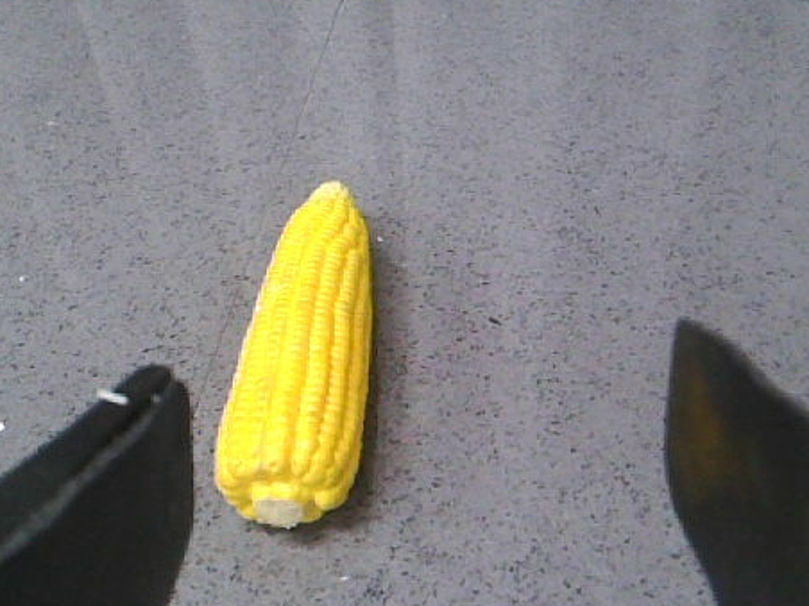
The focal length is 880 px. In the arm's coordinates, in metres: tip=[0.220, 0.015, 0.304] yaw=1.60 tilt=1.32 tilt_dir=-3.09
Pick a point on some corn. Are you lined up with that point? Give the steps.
Corn: at (289, 442)
Spot straight below the gripper: below the image
Offset right in the image ≈ -0.060 m
Offset up in the image ≈ 0.117 m
Image right, in the arm's axes = (cos(yaw), sin(yaw)) = (cos(1.60), sin(1.60)) = (-0.029, 1.000)
Image up, in the arm's axes = (-sin(yaw), cos(yaw)) = (-1.000, -0.029)
Move = offset right × image right + offset up × image up = -0.060 × (-0.029, 1.000) + 0.117 × (-1.000, -0.029) = (-0.115, -0.063) m
Target = tip + move = (0.220, 0.015) + (-0.115, -0.063) = (0.105, -0.048) m
Length of the move = √((-0.115)² + (-0.063)²) = 0.131 m
Lined up (within 0.02 m)? 0.131 ≥ 0.02, so no
